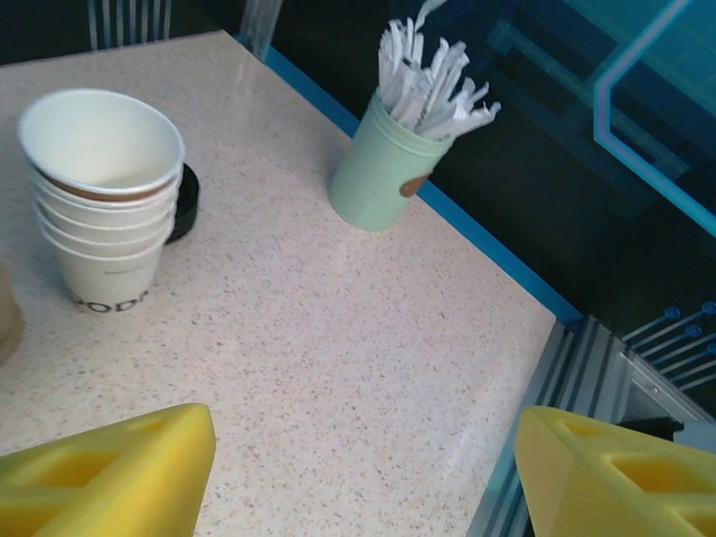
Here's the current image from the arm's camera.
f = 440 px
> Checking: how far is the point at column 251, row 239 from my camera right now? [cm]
about 49.5cm
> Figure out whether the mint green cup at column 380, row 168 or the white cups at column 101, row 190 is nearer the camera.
the white cups
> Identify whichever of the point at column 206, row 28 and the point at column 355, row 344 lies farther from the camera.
the point at column 206, row 28
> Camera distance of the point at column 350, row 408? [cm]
about 42.6cm
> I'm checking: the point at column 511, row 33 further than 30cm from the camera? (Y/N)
Y
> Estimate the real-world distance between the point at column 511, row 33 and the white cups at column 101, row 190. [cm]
about 52.8cm
